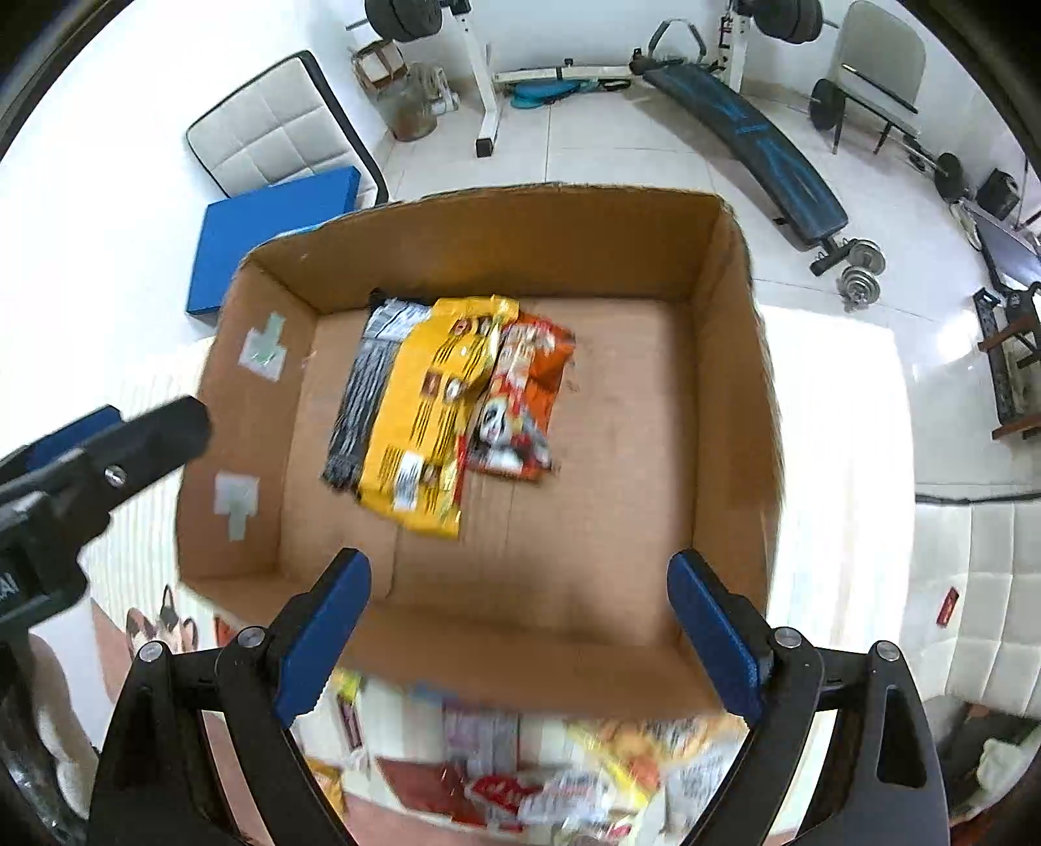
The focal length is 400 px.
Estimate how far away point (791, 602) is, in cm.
21.0
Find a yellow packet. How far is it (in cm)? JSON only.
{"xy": [446, 359], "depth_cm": 26.4}
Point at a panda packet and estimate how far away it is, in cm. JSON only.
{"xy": [511, 427], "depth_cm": 25.5}
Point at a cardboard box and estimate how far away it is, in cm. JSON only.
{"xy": [547, 609], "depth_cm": 24.7}
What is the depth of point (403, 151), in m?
1.312
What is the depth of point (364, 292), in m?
0.297
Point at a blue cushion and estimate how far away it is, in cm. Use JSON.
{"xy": [236, 224], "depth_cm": 62.1}
